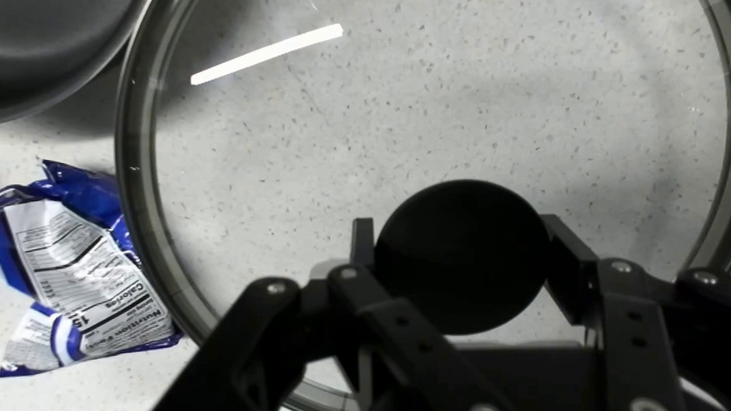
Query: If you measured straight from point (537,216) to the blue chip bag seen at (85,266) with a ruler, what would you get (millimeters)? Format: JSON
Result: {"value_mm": 264}
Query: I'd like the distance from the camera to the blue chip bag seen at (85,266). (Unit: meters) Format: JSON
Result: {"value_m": 0.281}
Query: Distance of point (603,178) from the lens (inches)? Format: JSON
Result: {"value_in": 10.5}
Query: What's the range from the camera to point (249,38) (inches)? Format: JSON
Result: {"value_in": 10.1}
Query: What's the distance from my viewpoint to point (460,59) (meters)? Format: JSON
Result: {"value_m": 0.250}
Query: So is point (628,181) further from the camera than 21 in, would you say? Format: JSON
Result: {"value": false}
